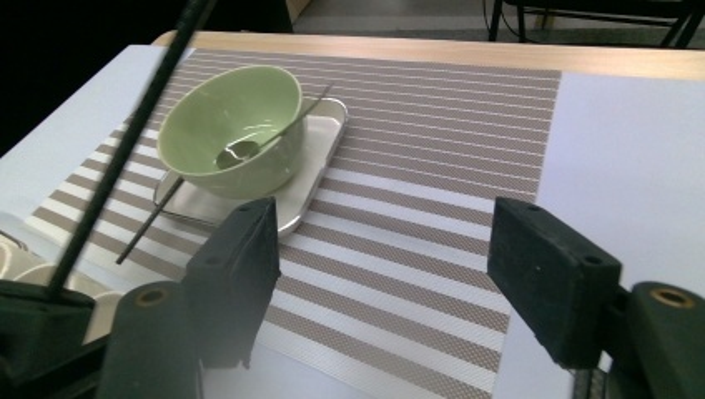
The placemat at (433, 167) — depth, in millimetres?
291 mm

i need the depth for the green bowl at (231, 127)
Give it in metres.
0.335 m

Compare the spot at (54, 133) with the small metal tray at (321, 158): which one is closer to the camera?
the small metal tray at (321, 158)

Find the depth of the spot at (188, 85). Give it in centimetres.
44.5 cm

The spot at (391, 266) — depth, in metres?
0.250 m

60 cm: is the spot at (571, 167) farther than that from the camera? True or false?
false

